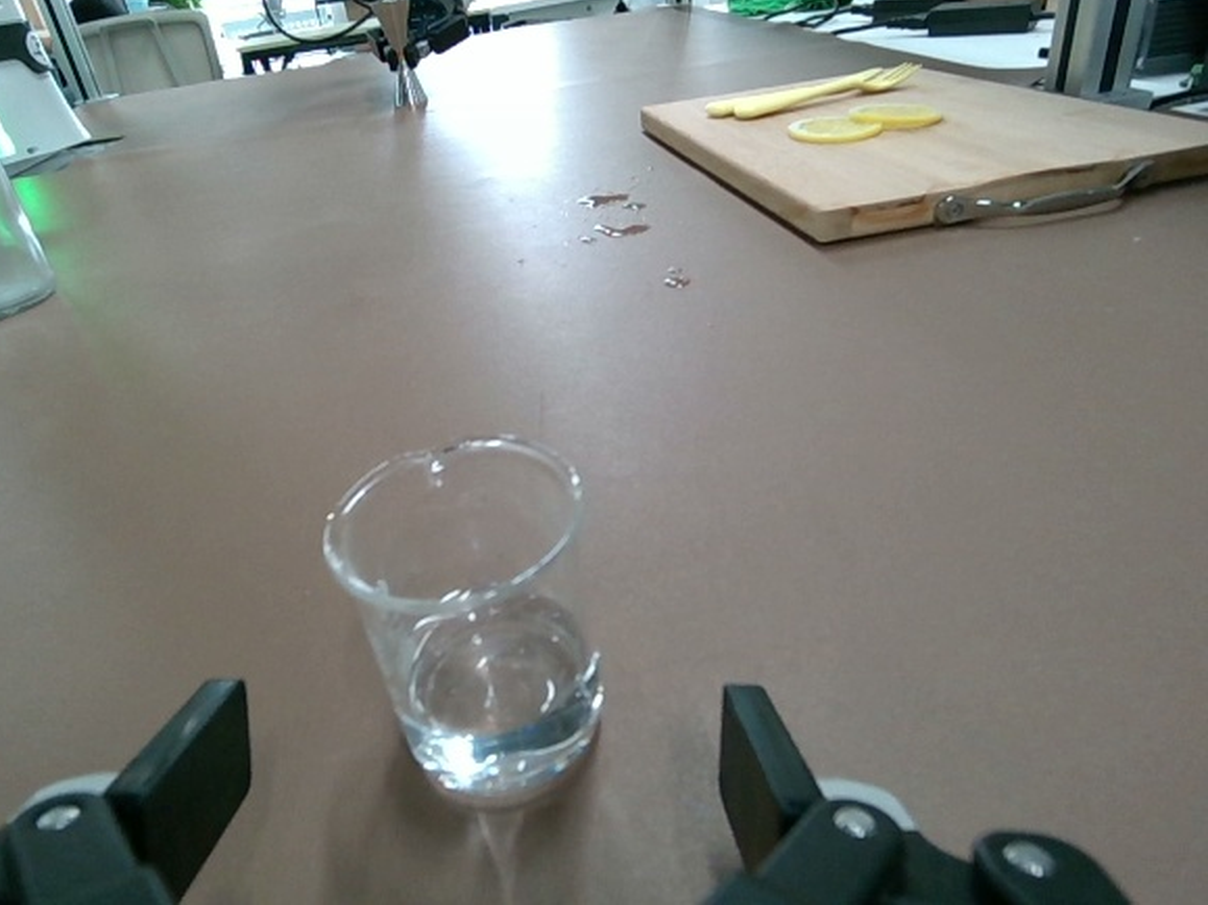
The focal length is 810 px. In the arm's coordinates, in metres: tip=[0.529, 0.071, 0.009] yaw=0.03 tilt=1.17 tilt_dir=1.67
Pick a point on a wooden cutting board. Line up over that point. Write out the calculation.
Wooden cutting board: at (1010, 142)
Spot straight below the gripper: (492, 701)
Gap right in the image ≈ 0.279 m
Gap up in the image ≈ 0.350 m
Image right, in the arm's axes = (cos(yaw), sin(yaw)) = (cos(0.03), sin(0.03)) = (1.000, 0.030)
Image up, in the arm's axes = (-sin(yaw), cos(yaw)) = (-0.030, 1.000)
Move = gap right × image right + gap up × image up = 0.279 × (1.000, 0.030) + 0.350 × (-0.030, 1.000) = (0.269, 0.358) m
New position = tip + move = (0.529, 0.071) + (0.269, 0.358) = (0.798, 0.429) m
Distance to move = √(0.269² + 0.358²) = 0.448 m
Lined up already (within 0.02 m)? 0.448 ≥ 0.02, so no
